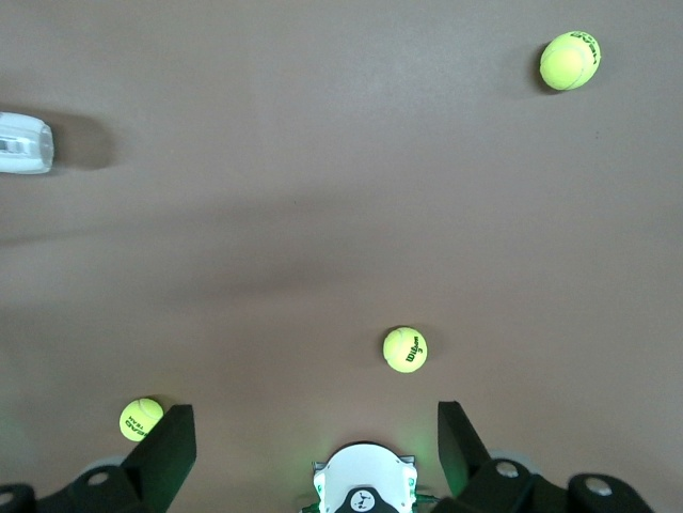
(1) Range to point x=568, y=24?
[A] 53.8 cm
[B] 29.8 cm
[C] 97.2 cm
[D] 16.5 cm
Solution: A
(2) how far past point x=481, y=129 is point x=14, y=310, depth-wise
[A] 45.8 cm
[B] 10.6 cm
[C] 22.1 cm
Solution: B
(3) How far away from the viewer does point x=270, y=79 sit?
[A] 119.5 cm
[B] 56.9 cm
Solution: B
